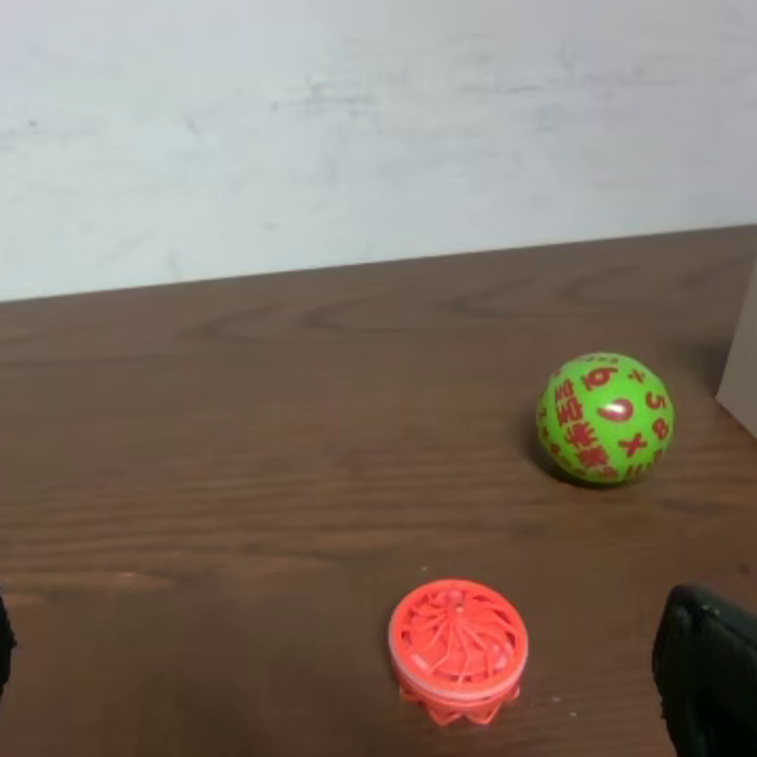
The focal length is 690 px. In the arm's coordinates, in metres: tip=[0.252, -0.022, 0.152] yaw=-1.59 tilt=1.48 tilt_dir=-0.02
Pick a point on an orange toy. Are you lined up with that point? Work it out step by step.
Orange toy: at (457, 629)
Where the gripper would land if lowered straight down: below the picture
Offset right in the picture ≈ 0.046 m
Offset up in the picture ≈ 0.108 m
Picture right, in the arm's axes = (cos(yaw), sin(yaw)) = (cos(-1.59), sin(-1.59)) = (-0.019, -1.000)
Picture up, in the arm's axes = (-sin(yaw), cos(yaw)) = (1.000, -0.019)
Move = offset right × picture right + offset up × picture up = 0.046 × (-0.019, -1.000) + 0.108 × (1.000, -0.019) = (0.107, -0.048) m
Goal = tip + move = (0.252, -0.022) + (0.107, -0.048) = (0.359, -0.070) m
Length of the move = √(0.107² + (-0.048)²) = 0.117 m
Lined up (within 0.02 m)? 0.117 ≥ 0.02, so no
